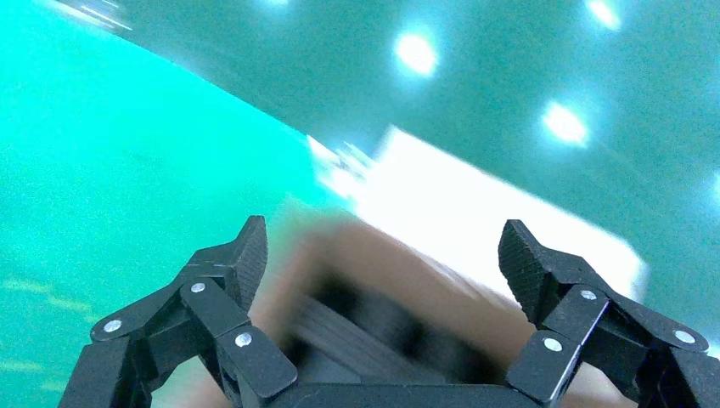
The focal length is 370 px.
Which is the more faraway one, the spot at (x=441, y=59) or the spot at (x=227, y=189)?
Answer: the spot at (x=441, y=59)
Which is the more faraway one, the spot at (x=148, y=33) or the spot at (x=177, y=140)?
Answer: the spot at (x=148, y=33)
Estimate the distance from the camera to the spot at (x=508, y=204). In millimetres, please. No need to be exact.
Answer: 528 millimetres
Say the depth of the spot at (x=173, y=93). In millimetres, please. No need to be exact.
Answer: 545 millimetres
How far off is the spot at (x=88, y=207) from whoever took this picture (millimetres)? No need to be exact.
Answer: 489 millimetres
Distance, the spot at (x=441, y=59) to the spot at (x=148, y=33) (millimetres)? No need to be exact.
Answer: 497 millimetres
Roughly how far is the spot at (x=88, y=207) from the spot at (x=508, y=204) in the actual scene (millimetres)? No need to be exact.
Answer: 574 millimetres
